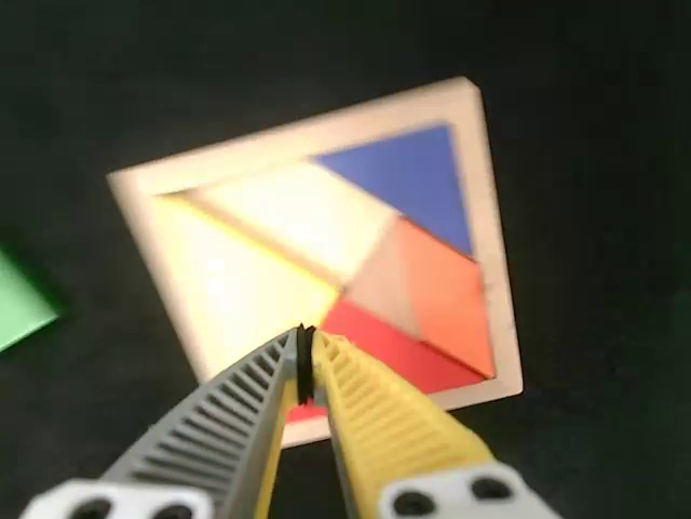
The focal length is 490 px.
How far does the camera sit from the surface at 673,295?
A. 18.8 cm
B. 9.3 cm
A.
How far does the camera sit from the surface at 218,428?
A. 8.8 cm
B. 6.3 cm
A.
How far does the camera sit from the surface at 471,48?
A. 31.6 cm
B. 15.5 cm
B.
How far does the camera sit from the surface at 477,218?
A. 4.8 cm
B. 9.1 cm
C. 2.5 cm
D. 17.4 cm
D.
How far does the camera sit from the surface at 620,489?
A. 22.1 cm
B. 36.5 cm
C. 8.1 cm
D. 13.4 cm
A.
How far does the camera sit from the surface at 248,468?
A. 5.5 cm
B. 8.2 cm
B.
